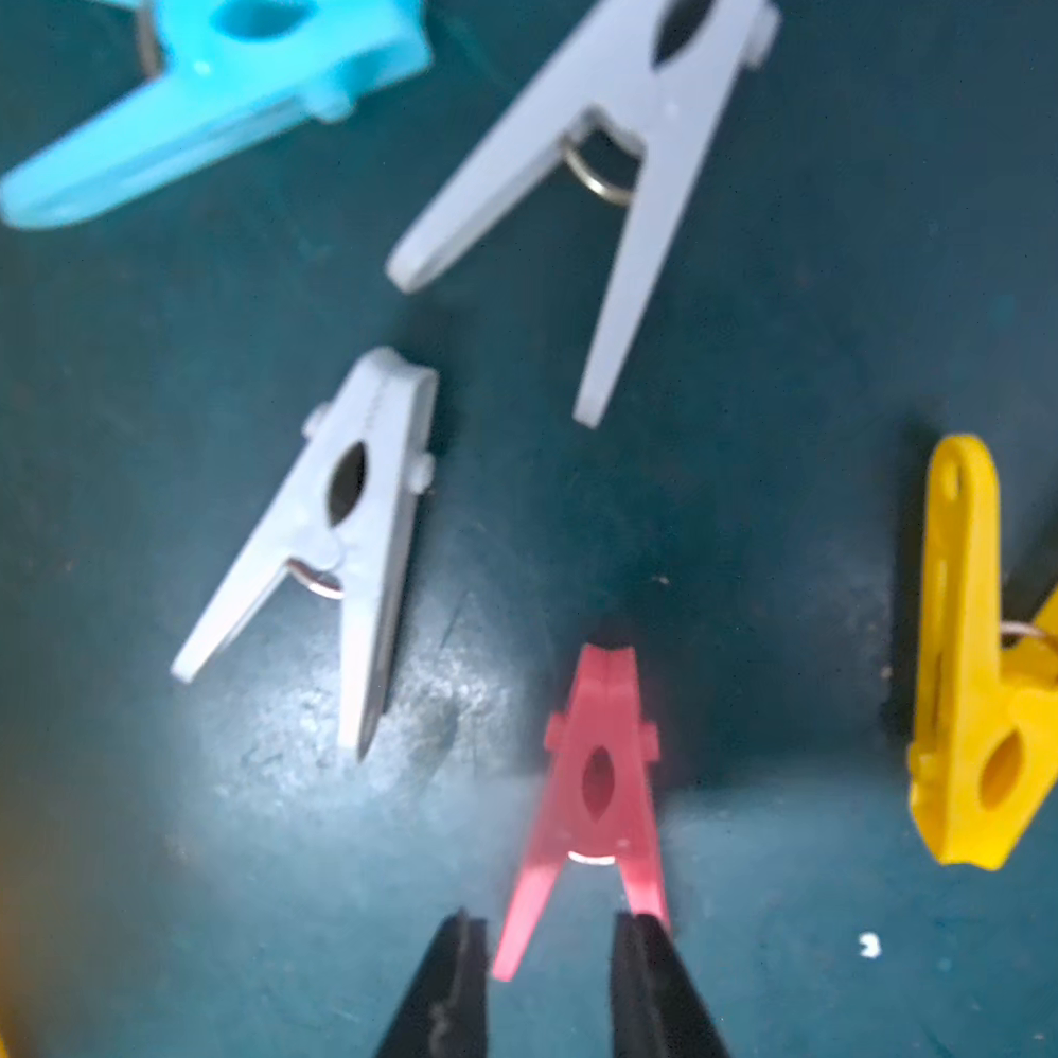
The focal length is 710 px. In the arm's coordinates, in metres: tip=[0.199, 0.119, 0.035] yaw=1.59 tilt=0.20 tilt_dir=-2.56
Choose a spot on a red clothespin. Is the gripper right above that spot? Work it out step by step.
Red clothespin: at (596, 788)
Where the gripper would land: (561, 865)
Offset right in the image ~ 0.005 m
Offset up in the image ~ 0.014 m
Image right, in the arm's axes = (cos(yaw), sin(yaw)) = (cos(1.59), sin(1.59)) = (-0.019, 1.000)
Image up, in the arm's axes = (-sin(yaw), cos(yaw)) = (-1.000, -0.019)
Move = offset right * image right + offset up * image up = 0.005 * (-0.019, 1.000) + 0.014 * (-1.000, -0.019) = (-0.014, 0.005) m
Target = tip + move = (0.199, 0.119) + (-0.014, 0.005) = (0.185, 0.124) m
Length of the move = sqrt((-0.014)**2 + 0.005**2) = 0.015 m
Lined up (within 0.02 m)? 0.015 < 0.02, so yes
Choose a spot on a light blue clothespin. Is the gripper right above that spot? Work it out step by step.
Light blue clothespin: at (243, 59)
Where the gripper would land: (561, 865)
Offset right in the image ~ -0.041 m
Offset up in the image ~ 0.107 m
Image right, in the arm's axes = (cos(yaw), sin(yaw)) = (cos(1.59), sin(1.59)) = (-0.019, 1.000)
Image up, in the arm's axes = (-sin(yaw), cos(yaw)) = (-1.000, -0.019)
Move = offset right * image right + offset up * image up = -0.041 * (-0.019, 1.000) + 0.107 * (-1.000, -0.019) = (-0.106, -0.043) m
Target = tip + move = (0.199, 0.119) + (-0.106, -0.043) = (0.093, 0.076) m
Length of the move = sqrt((-0.106)**2 + (-0.043)**2) = 0.114 m
Lined up (within 0.02 m)? 0.114 >= 0.02, so no
